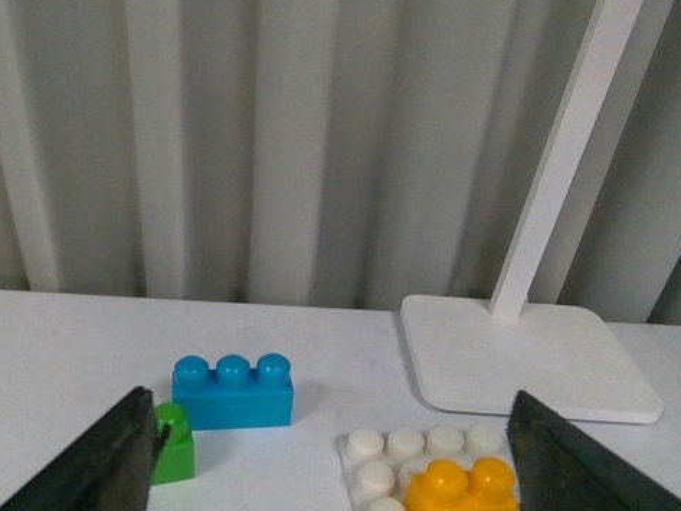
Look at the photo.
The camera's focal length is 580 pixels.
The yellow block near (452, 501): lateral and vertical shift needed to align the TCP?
10.3cm right and 21.8cm down
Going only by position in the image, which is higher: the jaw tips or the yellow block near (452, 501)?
the jaw tips
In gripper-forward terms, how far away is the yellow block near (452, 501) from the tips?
roughly 16.5cm
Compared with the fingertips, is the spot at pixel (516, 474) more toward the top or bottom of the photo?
bottom
